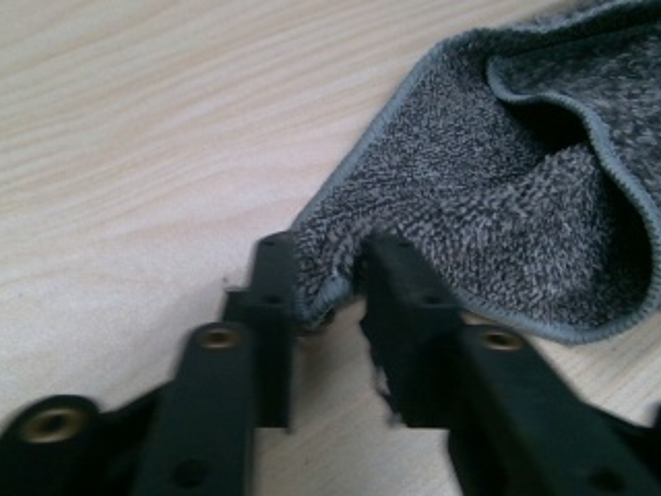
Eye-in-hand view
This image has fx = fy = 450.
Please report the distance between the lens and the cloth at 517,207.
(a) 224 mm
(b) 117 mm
b

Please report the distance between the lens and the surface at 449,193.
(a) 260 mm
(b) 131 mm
b

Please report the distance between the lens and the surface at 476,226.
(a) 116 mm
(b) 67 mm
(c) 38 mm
a

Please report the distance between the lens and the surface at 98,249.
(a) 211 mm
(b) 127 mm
b

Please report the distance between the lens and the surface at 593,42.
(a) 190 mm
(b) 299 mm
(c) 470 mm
a

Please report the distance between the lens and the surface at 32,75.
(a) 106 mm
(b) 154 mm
b

